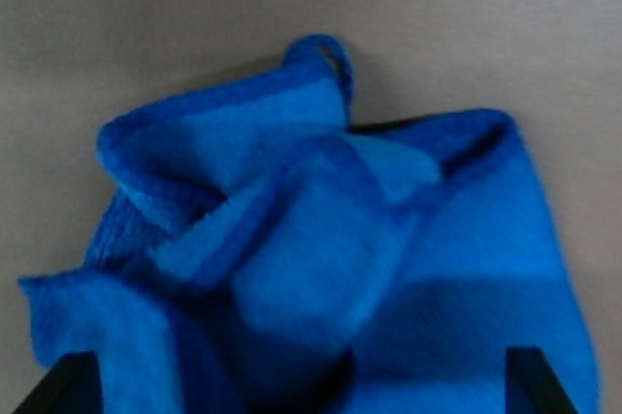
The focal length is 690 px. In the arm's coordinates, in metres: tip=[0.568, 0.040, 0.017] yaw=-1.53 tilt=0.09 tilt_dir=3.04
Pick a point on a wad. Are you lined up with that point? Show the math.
Wad: at (310, 286)
Spot straight below the gripper: (303, 363)
Gap right in the image ≈ 0.002 m
Gap up in the image ≈ 0.025 m
Image right, in the arm's axes = (cos(yaw), sin(yaw)) = (cos(-1.53), sin(-1.53)) = (0.041, -0.999)
Image up, in the arm's axes = (-sin(yaw), cos(yaw)) = (0.999, 0.041)
Move = gap right × image right + gap up × image up = 0.002 × (0.041, -0.999) + 0.025 × (0.999, 0.041) = (0.025, -0.001) m
Goal = tip + move = (0.568, 0.040) + (0.025, -0.001) = (0.593, 0.039) m
Length of the move = √(0.025² + (-0.001)²) = 0.025 m
Lined up (within 0.02 m)? 0.025 ≥ 0.02, so no
